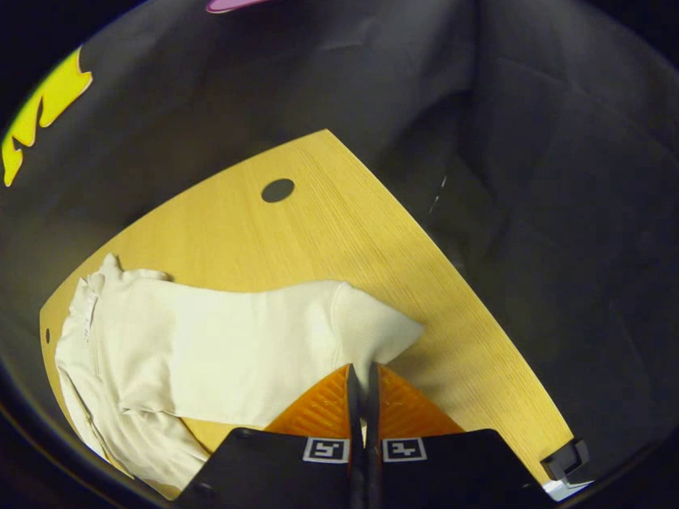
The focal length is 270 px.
Compare the depth of the point at 427,71 and the point at 480,382; which is closer to the camera?
A: the point at 427,71
B: the point at 480,382
Answer:
B
Depth to the point at 276,383, please.
A: 13.0 in
B: 9.0 in
C: 18.7 in
Answer:
B
Depth-wise, the point at 440,77 or the point at 531,127: which comes first?
A: the point at 531,127
B: the point at 440,77
Answer:
A
What's the camera's distance to the point at 431,96?
A: 28.9 in
B: 17.8 in
Answer:
B
Range to the point at 402,99?
A: 10.2 in
B: 18.0 in
Answer:
B
How far are the point at 480,382 and the point at 531,127 from each other?
A: 35.1 in
B: 19.2 in
Answer:
B
dist the point at 440,77 to the point at 427,71?
A: 0.6 in
B: 0.4 in
C: 0.9 in
D: 1.4 in
Answer:
D
